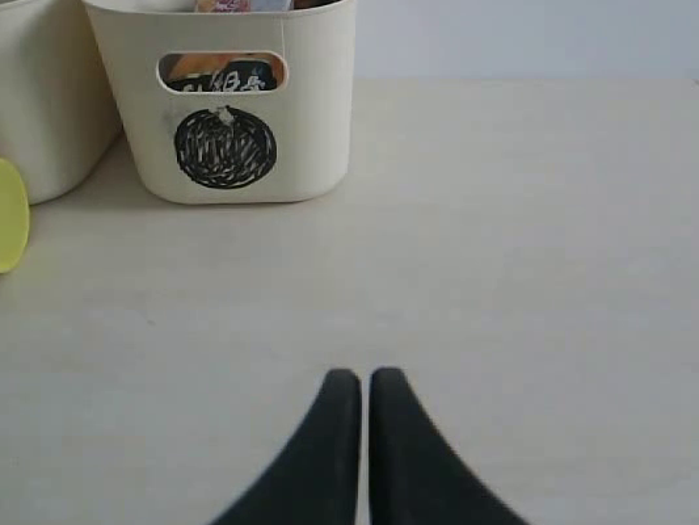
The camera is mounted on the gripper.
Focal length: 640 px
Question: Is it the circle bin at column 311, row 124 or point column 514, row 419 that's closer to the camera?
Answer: Point column 514, row 419.

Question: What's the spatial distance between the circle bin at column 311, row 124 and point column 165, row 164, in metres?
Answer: 0.106 metres.

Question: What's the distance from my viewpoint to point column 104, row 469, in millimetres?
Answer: 307 millimetres.

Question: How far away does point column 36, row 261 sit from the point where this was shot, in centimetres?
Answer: 43.0 centimetres.

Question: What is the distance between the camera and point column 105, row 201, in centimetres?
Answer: 48.7 centimetres.

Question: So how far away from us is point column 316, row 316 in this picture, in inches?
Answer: 15.1 inches.

